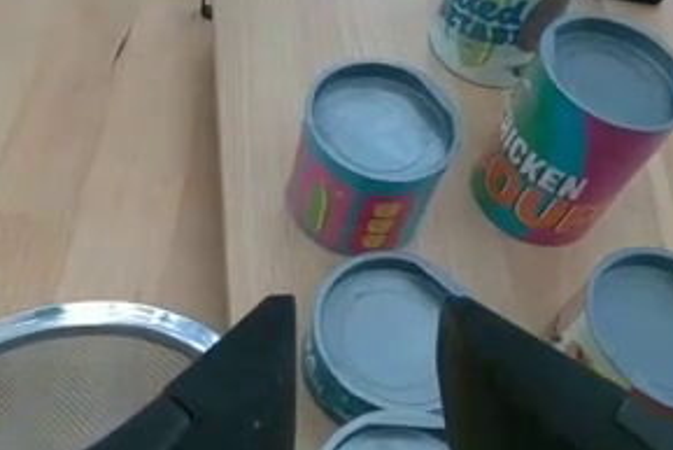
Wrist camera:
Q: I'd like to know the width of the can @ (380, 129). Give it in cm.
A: 5.8 centimeters
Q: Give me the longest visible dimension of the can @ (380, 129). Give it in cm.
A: 8.4 centimeters
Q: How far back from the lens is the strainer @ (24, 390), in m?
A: 0.302 meters
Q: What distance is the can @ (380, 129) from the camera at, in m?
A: 0.318 meters
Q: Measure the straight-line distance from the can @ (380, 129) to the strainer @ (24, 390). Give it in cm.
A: 17.9 centimeters
